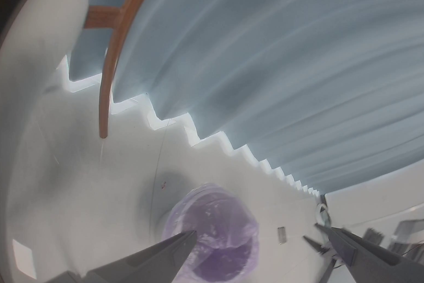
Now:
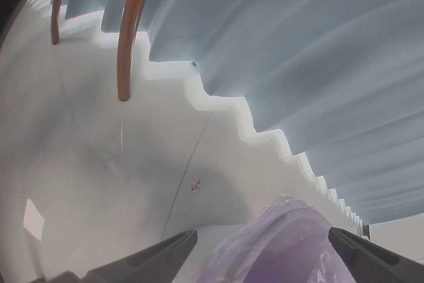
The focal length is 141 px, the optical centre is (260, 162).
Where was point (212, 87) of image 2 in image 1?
[163, 114]
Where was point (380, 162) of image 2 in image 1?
[307, 145]
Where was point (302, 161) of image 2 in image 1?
[245, 152]
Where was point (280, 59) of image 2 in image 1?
[208, 87]
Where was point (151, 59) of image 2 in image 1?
[115, 101]
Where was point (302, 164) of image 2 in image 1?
[245, 154]
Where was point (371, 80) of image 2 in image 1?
[278, 92]
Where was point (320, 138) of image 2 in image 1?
[253, 134]
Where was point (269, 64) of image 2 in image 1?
[200, 91]
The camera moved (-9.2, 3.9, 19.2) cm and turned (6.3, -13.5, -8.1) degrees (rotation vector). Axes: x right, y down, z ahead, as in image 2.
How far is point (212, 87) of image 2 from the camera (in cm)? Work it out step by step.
Match in image 1: (163, 114)
Lens distortion: too large to triangulate
Depth: about 34.9 cm
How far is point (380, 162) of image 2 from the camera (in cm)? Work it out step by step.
Match in image 1: (307, 145)
Lens distortion: too large to triangulate
Depth: about 54.3 cm
